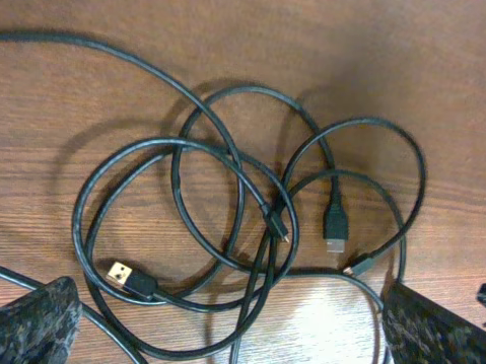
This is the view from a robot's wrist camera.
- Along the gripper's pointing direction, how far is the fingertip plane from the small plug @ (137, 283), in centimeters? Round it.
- 9cm
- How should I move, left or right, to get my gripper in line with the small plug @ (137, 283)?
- Left
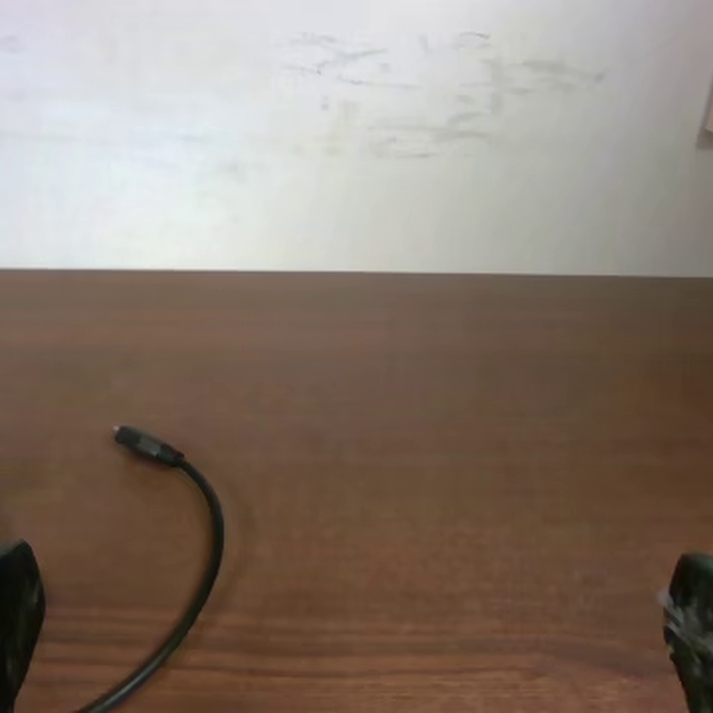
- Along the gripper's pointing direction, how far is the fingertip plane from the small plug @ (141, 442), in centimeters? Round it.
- 24cm
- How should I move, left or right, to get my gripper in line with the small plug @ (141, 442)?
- Left
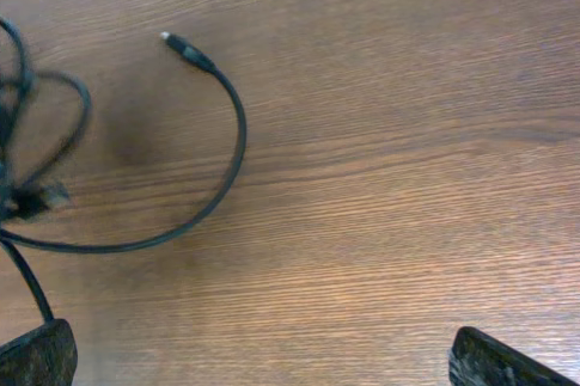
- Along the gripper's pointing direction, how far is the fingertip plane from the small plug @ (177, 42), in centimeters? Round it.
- 29cm
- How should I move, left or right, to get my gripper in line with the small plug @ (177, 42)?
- Left
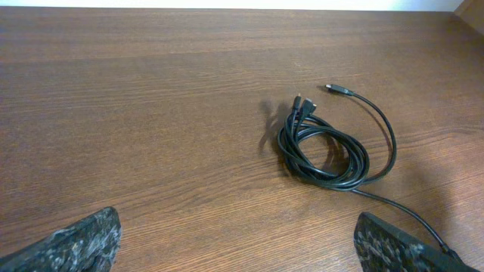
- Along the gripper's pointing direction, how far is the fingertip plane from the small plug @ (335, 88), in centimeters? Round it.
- 37cm
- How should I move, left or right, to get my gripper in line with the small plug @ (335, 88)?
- Right
